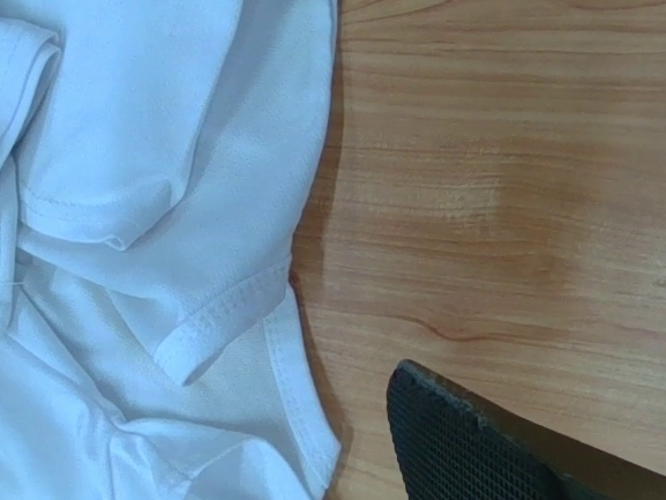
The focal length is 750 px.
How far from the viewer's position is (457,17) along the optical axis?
0.822ft

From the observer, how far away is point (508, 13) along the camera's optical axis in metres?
0.248

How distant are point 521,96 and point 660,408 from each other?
10.5 cm

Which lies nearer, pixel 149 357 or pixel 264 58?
pixel 264 58

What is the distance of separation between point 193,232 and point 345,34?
0.275ft

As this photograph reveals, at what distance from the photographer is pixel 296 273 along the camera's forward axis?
0.891 ft

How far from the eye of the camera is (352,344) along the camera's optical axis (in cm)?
27.0

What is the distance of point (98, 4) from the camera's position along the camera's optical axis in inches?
10.08

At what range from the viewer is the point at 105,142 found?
0.845 feet

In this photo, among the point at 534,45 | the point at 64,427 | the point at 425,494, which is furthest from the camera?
the point at 64,427

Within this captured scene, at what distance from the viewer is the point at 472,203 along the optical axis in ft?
0.840

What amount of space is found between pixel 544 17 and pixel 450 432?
6.39 inches

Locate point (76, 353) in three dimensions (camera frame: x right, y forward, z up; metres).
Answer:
(-0.104, 0.289, -0.042)

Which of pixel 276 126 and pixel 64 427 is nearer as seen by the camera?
pixel 276 126

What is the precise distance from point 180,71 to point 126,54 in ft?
0.072

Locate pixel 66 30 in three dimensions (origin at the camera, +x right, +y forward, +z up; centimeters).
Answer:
(-9.7, 26.0, 8.0)

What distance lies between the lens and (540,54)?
9.72 inches

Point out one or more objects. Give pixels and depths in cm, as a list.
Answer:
- shirt (17, 132): 25.8 cm
